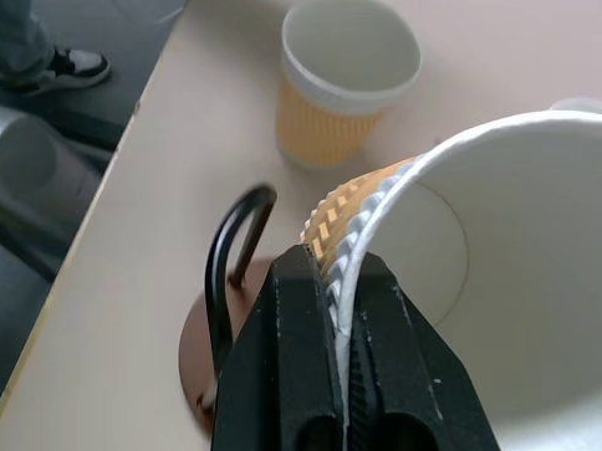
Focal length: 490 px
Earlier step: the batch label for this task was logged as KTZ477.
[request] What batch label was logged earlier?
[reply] KTZ477
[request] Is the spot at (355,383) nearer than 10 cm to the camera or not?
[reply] Yes
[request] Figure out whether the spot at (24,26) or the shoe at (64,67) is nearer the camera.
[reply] The spot at (24,26)
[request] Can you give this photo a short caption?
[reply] Gripper holding a paper cup
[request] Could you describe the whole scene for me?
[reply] A black gripper is pinching the rim of a paper cup with a white inside and a tan textured outside, above a pale tabletop. Another tan and white cup stands on the table, near a brown round object with a dark curved handle. Past the table's edge, a person's shoe and part of a leg are visible on a grey floor.
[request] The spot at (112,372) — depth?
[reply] 24.4 cm
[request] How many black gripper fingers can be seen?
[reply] Two
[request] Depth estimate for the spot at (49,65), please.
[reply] 109.3 cm
